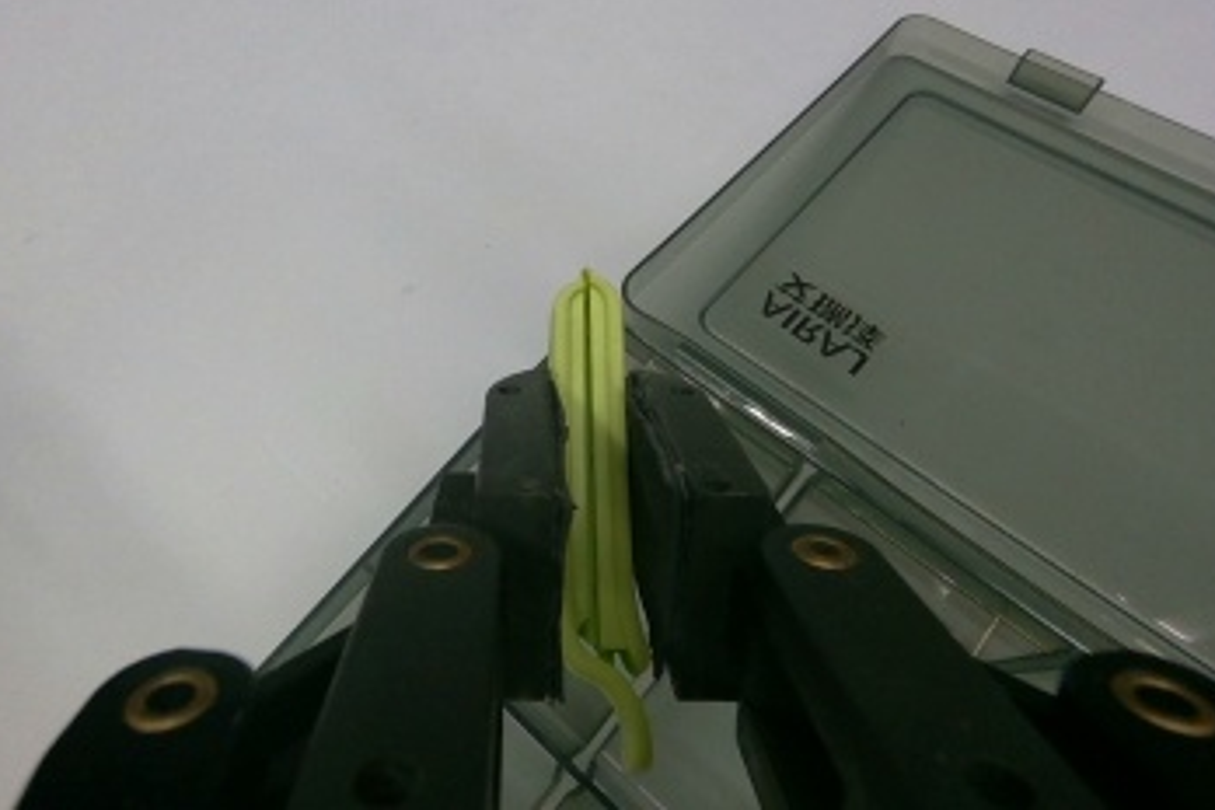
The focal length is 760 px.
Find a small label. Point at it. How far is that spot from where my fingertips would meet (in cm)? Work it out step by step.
Where the fingertips would meet: at (585, 434), depth ≈ 11.2 cm
Small label: at (808, 312), depth ≈ 17.5 cm
Ahead = object depth - fingertip depth = 17.5 - 11.2 = 6.3 cm
Right of the fingertips ≈ 5.6 cm
Down from the fingertips ≈ -2.4 cm
Distance = sqrt(ahead^2 + right^2 + down^2) = sqrt(6.3^2 + 5.6^2 + (-2.4)^2) = 8.8 cm
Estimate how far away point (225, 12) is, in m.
0.249
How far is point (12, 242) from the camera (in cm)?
21.9
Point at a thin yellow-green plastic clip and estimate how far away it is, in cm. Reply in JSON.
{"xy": [584, 350], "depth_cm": 9.0}
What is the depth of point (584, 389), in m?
0.089
